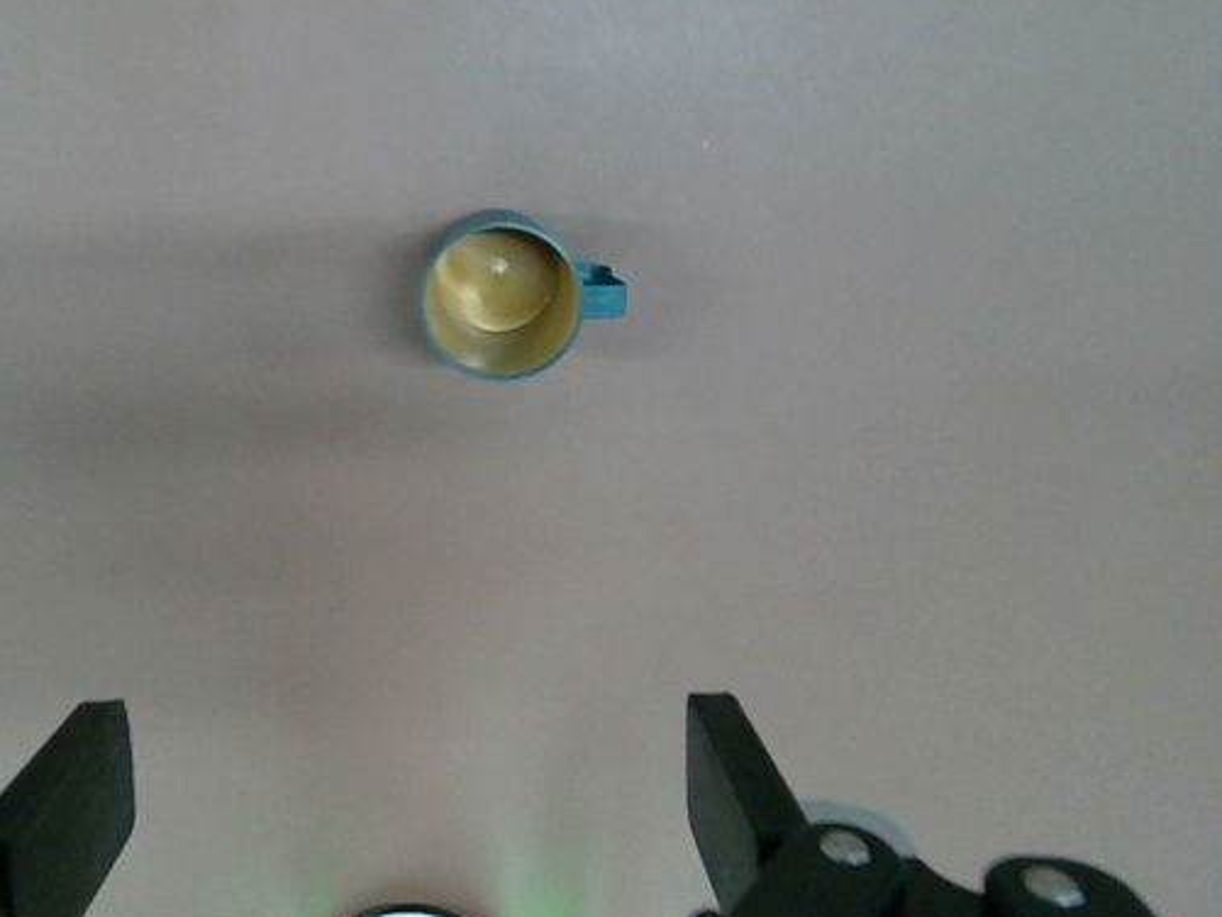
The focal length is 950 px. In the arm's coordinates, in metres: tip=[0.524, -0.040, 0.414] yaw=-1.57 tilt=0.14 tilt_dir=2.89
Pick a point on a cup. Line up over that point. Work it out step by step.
Cup: pixel (510, 303)
Where the gripper would land: (470, 295)
Error right in the picture ≈ 0.024 m
Error up in the picture ≈ -0.005 m
Picture right, in the arm's axes = (cos(yaw), sin(yaw)) = (cos(-1.57), sin(-1.57)) = (0.001, -1.000)
Picture up, in the arm's axes = (-sin(yaw), cos(yaw)) = (1.000, 0.001)
Move = error right × picture right + error up × picture up = 0.024 × (0.001, -1.000) + (-0.005) × (1.000, 0.001) = (-0.005, -0.024) m
New position = tip + move = (0.524, -0.040) + (-0.005, -0.024) = (0.519, -0.064) m
Distance to move = √((-0.005)² + (-0.024)²) = 0.025 m
Lined up already (within 0.02 m)? 0.025 ≥ 0.02, so no
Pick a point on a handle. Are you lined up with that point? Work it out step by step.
Handle: pixel (603, 291)
Where the gripper would land: (470, 295)
Error right in the picture ≈ 0.071 m
Error up in the picture ≈ 0.014 m
Picture right, in the arm's axes = (cos(yaw), sin(yaw)) = (cos(-1.57), sin(-1.57)) = (0.001, -1.000)
Picture up, in the arm's axes = (-sin(yaw), cos(yaw)) = (1.000, 0.001)
Move = error right × picture right + error up × picture up = 0.071 × (0.001, -1.000) + 0.014 × (1.000, 0.001) = (0.014, -0.071) m
New position = tip + move = (0.524, -0.040) + (0.014, -0.071) = (0.538, -0.111) m
Distance to move = √(0.014² + (-0.071)²) = 0.072 m
Lined up (within 0.02 m)? 0.072 ≥ 0.02, so no
